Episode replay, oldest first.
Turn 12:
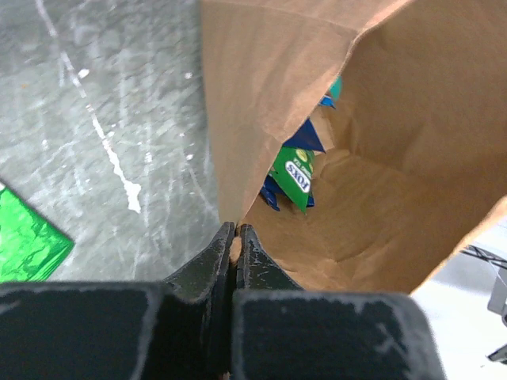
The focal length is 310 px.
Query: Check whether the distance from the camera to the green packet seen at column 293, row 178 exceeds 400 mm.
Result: nope
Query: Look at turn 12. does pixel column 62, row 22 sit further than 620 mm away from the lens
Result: nope
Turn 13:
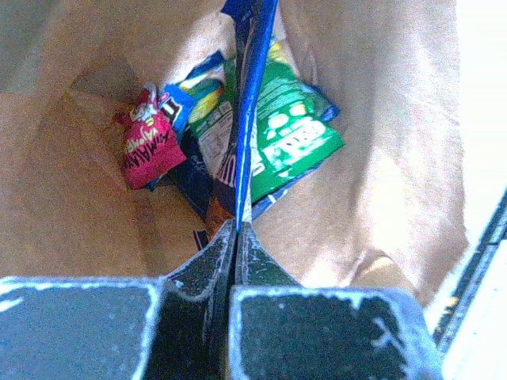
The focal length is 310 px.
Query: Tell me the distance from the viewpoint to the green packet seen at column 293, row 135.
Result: about 290 mm
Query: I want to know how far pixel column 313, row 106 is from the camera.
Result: about 306 mm
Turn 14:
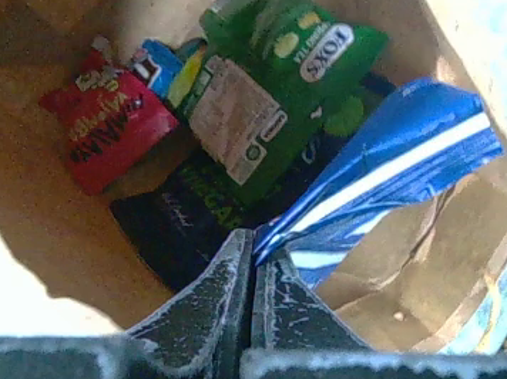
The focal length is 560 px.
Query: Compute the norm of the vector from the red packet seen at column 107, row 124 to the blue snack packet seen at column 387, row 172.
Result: about 308 mm
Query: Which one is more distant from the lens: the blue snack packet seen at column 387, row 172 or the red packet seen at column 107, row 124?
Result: the red packet
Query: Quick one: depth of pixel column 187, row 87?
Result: about 410 mm
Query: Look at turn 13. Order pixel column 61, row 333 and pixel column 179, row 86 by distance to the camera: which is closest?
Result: pixel column 61, row 333
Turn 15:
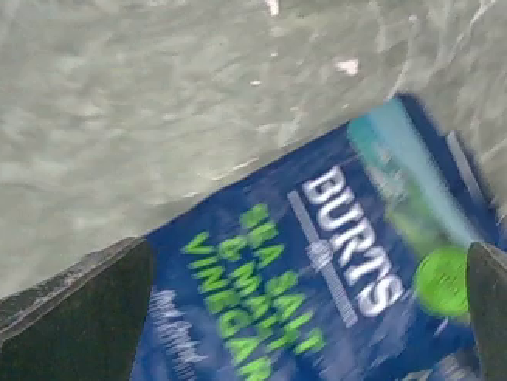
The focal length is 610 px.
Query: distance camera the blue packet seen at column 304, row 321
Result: about 278 mm
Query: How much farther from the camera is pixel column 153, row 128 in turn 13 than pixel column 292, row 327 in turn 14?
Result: 233 mm
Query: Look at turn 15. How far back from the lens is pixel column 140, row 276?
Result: about 148 mm
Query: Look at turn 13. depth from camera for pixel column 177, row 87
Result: about 333 mm
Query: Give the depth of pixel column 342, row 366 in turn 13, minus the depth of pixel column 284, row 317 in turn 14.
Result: -59 mm
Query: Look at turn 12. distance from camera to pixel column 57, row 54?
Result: about 270 mm
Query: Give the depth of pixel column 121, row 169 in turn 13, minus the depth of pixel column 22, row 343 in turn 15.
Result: 256 mm
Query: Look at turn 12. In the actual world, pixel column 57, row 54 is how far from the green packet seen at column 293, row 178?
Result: about 240 mm
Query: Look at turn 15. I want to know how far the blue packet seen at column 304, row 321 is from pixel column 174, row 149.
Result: about 176 mm
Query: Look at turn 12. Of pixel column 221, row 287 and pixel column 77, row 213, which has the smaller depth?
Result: pixel column 221, row 287
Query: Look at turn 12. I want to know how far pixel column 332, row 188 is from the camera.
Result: about 334 mm
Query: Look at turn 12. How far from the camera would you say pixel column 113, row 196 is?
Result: about 328 mm
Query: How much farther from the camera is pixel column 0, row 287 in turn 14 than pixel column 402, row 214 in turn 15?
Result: 187 mm
